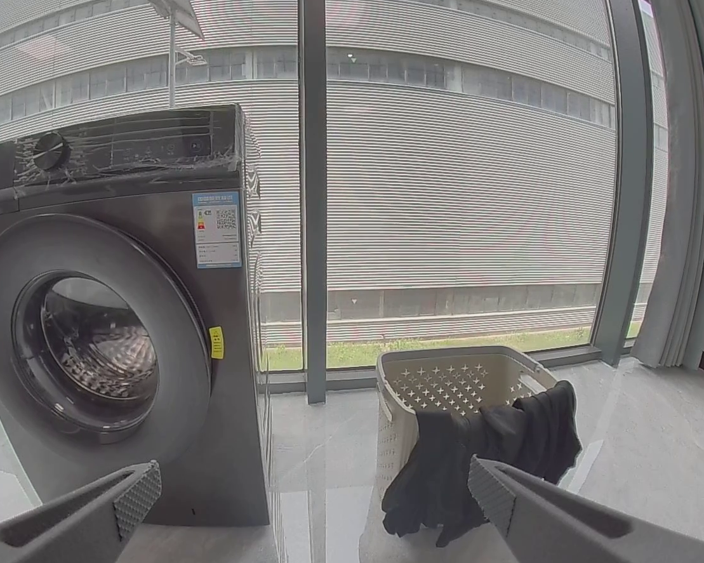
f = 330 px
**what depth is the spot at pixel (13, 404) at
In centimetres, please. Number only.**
39.1

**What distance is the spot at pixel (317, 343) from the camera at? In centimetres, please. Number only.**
106.3

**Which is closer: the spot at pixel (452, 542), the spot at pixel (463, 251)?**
spot at pixel (452, 542)

